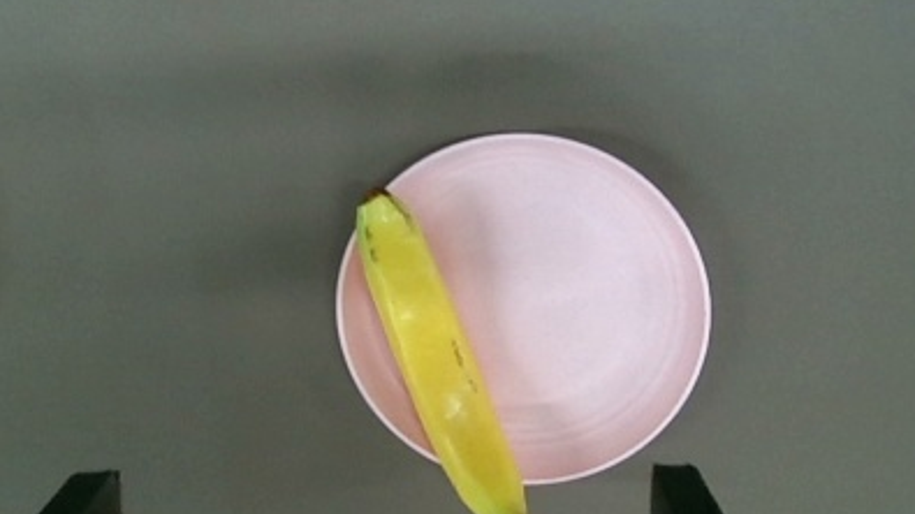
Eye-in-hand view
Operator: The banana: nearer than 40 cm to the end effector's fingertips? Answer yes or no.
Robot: yes
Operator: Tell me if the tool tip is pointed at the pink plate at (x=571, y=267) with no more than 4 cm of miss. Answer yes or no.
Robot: no
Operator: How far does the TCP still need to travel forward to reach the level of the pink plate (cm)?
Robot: approx. 31.6 cm
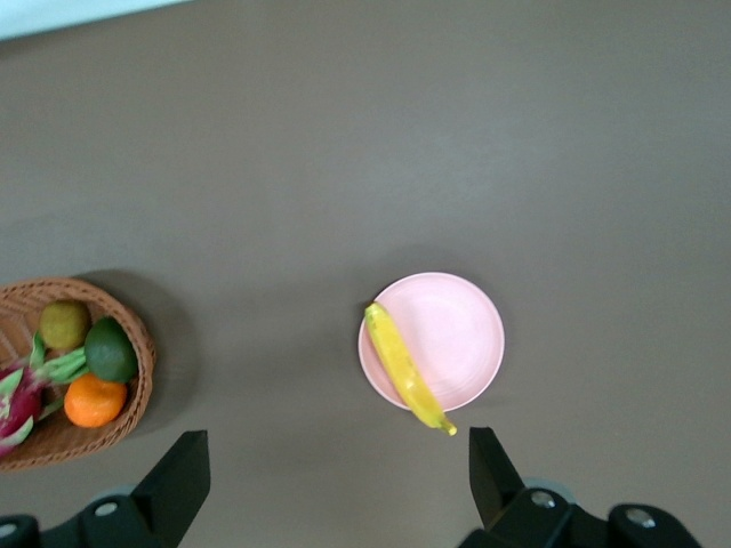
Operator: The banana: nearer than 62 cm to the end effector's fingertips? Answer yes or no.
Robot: yes
